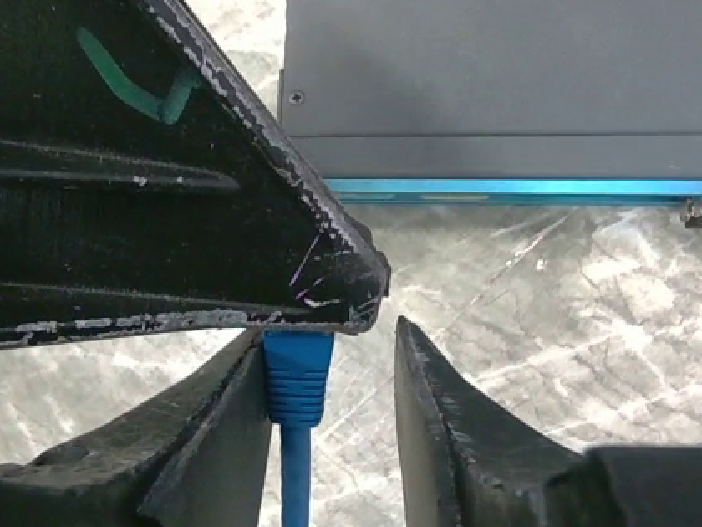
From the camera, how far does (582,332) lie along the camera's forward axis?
262mm

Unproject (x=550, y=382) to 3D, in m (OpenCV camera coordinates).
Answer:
(0.080, 0.048, 0.263)

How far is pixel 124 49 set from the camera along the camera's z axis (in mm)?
88

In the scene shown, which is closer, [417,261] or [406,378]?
[406,378]

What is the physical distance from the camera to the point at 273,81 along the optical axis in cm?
29.0

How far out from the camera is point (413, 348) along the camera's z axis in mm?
125

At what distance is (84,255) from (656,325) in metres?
0.228

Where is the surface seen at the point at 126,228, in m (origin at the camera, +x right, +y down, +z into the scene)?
(-0.034, -0.005, 0.098)

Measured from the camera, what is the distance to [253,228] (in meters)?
0.104

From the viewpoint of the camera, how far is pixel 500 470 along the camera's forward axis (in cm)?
6.8

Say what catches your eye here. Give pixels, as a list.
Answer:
- blue plastic cable plug [301, 360]

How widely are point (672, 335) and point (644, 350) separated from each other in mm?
12

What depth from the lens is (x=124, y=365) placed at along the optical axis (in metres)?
0.294

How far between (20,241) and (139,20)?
0.036m

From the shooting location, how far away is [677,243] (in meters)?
0.258

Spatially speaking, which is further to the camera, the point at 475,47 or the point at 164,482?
the point at 475,47

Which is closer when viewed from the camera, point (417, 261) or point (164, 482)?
point (164, 482)

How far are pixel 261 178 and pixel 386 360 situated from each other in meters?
0.183
